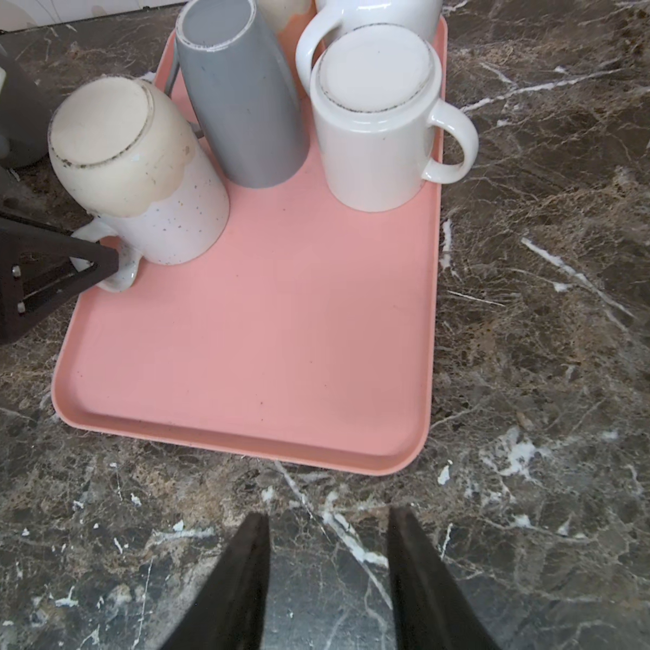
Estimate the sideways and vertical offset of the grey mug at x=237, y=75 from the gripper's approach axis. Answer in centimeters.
Left 5.4 centimeters, up 11.4 centimeters
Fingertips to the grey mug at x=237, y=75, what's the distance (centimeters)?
24.0 centimeters
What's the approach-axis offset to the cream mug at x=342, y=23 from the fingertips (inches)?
9.6 inches
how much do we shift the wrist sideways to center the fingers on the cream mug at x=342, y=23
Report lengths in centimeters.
Right 1.2 centimeters
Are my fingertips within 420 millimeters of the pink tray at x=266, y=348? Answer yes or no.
Yes
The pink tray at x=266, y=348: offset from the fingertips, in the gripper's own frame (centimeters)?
Left 4.2 centimeters, down 4.7 centimeters, forward 16.6 centimeters
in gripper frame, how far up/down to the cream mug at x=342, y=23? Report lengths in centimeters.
Up 14.6 centimeters
